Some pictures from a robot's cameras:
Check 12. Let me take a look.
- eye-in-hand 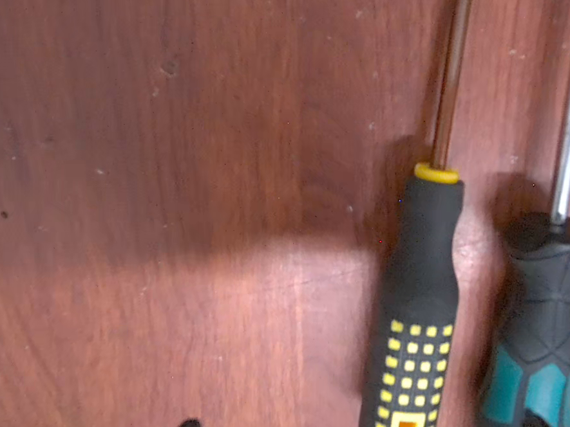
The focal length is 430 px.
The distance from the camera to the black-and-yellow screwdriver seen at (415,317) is 132mm.
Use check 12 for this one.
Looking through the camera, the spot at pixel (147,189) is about 148mm away.
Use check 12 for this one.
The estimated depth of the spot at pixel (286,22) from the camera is 127mm.
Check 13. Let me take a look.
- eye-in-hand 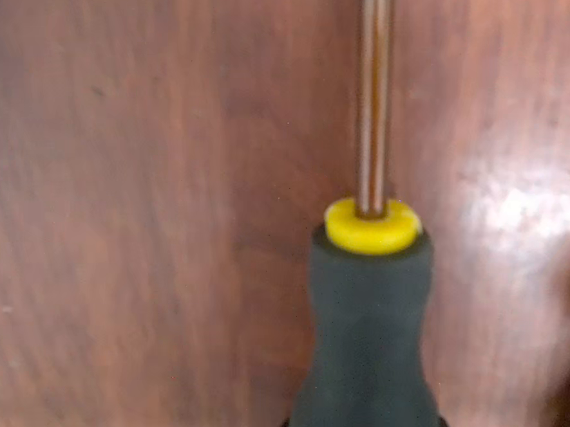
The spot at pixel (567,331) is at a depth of 79mm.
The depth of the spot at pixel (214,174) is 75mm.
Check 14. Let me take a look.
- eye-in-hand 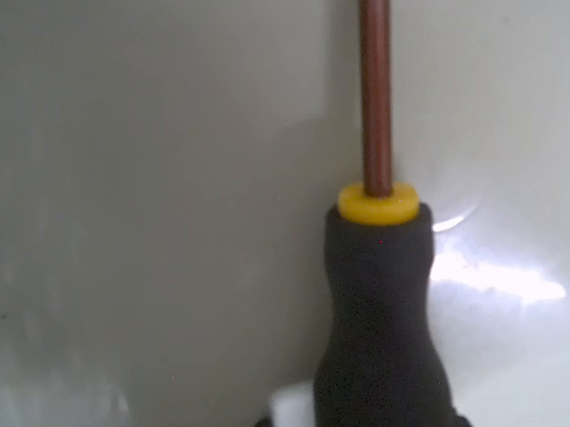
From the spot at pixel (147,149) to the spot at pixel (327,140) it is 31mm.
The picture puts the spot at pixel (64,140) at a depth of 80mm.
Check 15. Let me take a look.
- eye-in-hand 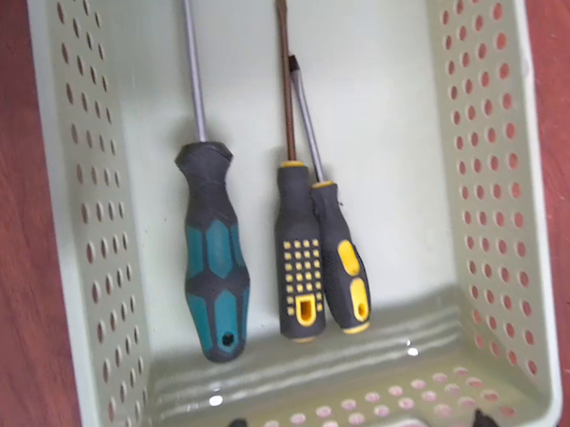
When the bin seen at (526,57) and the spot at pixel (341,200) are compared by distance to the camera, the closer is the bin seen at (526,57).
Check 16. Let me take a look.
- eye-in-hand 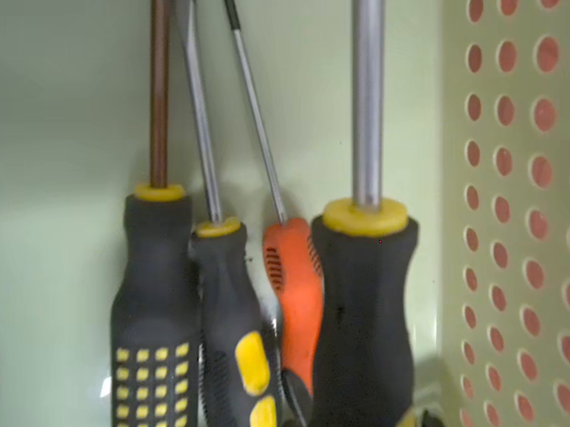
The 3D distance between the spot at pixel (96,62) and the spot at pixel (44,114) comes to 21mm.
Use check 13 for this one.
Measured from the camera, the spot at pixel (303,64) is 65mm away.
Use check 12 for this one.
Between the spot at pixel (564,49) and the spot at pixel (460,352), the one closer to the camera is the spot at pixel (564,49).
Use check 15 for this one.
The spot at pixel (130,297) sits 242mm from the camera.
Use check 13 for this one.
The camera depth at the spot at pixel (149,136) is 74mm.
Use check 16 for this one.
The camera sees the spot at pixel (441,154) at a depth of 159mm.
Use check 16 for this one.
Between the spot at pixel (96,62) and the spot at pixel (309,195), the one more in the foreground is the spot at pixel (96,62).
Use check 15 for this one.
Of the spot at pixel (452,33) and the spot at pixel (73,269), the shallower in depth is the spot at pixel (73,269).
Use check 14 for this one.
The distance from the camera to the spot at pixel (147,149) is 81mm.
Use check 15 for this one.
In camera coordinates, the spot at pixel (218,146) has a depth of 239mm.
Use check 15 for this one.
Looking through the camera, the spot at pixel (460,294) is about 279mm away.
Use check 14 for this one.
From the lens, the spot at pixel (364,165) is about 74mm away.
